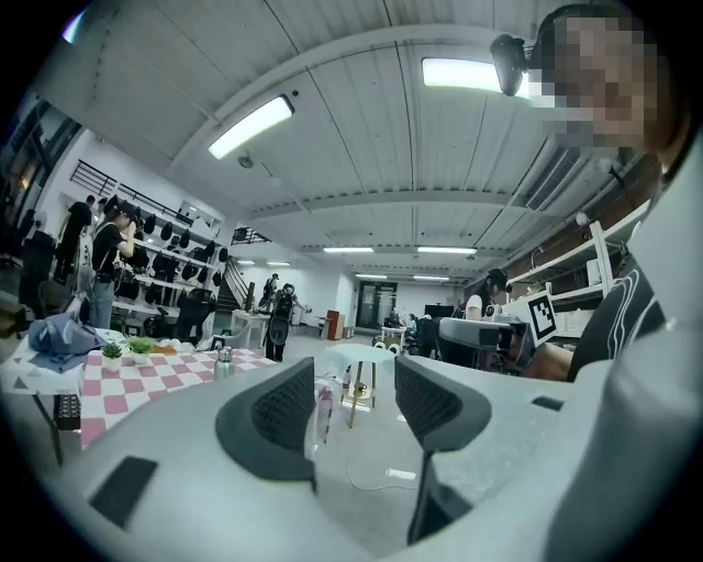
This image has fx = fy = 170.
Q: Is the point at [401, 296] in excess of 3 metres from the lens?
A) Yes
B) No
A: A
Q: Along the viewing direction, how far away is the point at [358, 194]?
A) 2.4 metres
B) 1.0 metres
C) 1.6 metres
D) 0.7 metres
A: A
Q: Which has the larger distance to the camera, the point at [347, 400] or the point at [426, 242]?
A) the point at [426, 242]
B) the point at [347, 400]
A: A
Q: farther from camera: the point at [337, 289] or the point at [468, 191]?
A) the point at [468, 191]
B) the point at [337, 289]
A: B
Q: The point at [358, 194] is how far from the point at [426, 242]?
A) 2.2 metres
B) 1.2 metres
C) 0.6 metres
A: A
Q: Kindly provide the distance between the point at [401, 296] and the point at [347, 400].
A) 8.9 metres
B) 2.0 metres
C) 4.2 metres
A: C
Q: Estimate the camera's range to the point at [383, 132].
A) 8.9 metres
B) 1.4 metres
C) 4.8 metres
D) 2.6 metres
A: B
